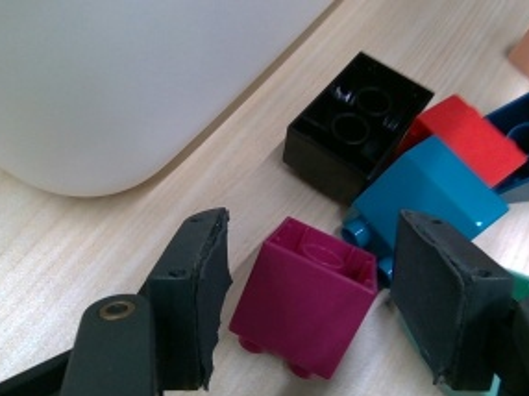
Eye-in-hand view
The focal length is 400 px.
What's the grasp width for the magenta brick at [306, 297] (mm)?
Approx. 30 mm.
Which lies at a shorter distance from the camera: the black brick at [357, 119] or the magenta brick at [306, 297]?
The magenta brick.
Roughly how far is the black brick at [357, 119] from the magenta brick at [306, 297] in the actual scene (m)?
Approx. 0.071 m.
